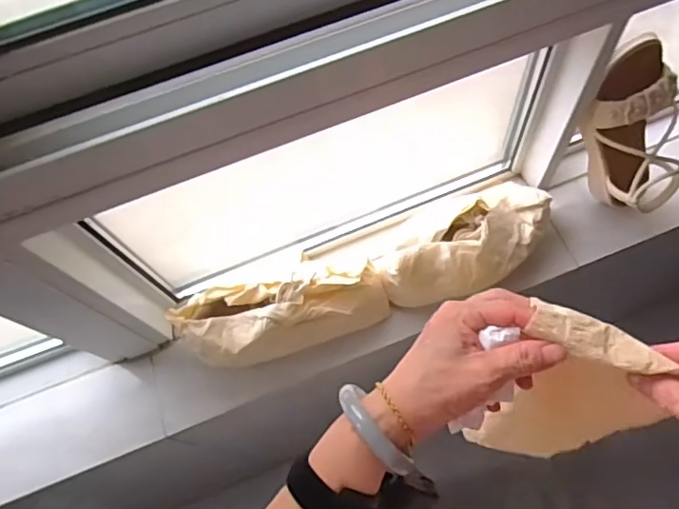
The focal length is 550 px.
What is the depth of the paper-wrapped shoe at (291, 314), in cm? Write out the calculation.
Edge pixels: (175, 338), (381, 284)
Physical span across the line of sight ≈ 27.6 cm
Span in pixels = √((381 − 175)² + (338 − 284)²) = 213 px
Depth = focal length × physical span ÷ span in pixels = 550 × 27.6 ÷ 213 = 71.3 cm
